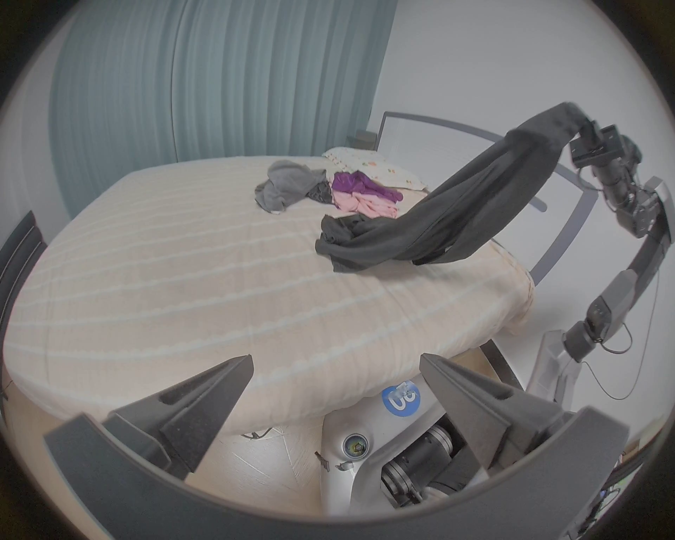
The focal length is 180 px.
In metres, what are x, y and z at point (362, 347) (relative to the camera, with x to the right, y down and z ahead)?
(0.040, 0.121, 0.269)

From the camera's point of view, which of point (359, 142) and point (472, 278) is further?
point (359, 142)

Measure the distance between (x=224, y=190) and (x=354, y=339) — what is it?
0.701 meters

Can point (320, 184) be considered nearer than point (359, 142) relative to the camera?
Yes

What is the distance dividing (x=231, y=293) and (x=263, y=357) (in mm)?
134

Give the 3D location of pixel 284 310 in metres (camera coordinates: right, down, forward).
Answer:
(-0.087, 0.067, 0.294)

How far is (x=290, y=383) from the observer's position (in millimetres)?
216

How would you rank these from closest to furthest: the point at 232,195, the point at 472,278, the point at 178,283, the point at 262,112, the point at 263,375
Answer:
1. the point at 263,375
2. the point at 178,283
3. the point at 472,278
4. the point at 232,195
5. the point at 262,112

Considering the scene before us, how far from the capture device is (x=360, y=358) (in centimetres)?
25.7

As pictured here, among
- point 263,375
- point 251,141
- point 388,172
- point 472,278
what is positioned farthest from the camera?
point 251,141

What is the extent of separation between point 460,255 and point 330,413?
0.434m

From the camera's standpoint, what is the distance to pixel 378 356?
0.264m

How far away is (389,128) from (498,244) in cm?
114.4

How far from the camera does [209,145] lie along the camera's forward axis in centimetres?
112.4

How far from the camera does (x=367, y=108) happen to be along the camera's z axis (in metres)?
1.342

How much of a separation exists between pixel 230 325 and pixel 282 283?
12.1cm

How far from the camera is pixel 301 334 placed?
26.9 cm

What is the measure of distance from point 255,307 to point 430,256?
0.348 metres

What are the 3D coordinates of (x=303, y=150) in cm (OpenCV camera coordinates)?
(-29.9, -108.2, 146.5)

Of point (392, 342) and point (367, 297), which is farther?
point (367, 297)

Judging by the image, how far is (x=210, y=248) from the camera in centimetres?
36.4

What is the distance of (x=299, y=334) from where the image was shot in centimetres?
26.8

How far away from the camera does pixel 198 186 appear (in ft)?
1.996
